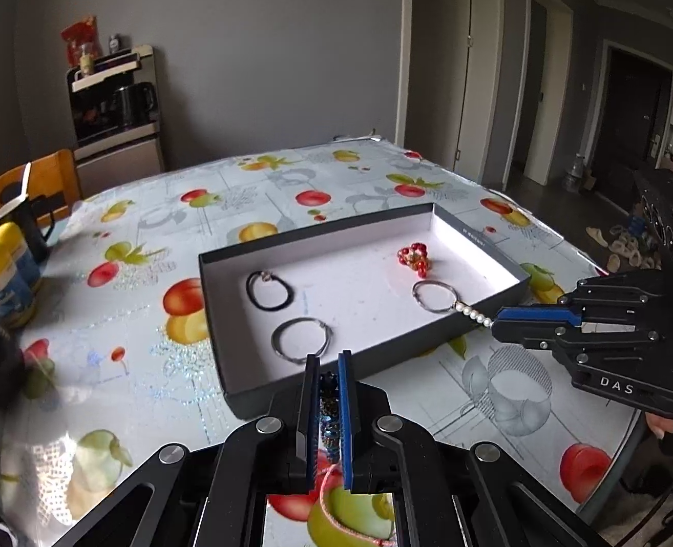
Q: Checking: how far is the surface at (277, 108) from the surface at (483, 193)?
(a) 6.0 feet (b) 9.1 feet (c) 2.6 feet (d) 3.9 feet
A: d
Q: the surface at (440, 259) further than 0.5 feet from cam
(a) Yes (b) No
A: a
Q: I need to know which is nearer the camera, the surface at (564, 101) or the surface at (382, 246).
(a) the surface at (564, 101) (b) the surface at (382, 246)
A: b
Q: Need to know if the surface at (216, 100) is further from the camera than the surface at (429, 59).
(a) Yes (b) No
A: b
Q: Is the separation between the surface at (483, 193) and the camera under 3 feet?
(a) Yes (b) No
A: a
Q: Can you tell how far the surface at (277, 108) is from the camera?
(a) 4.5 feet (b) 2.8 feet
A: a
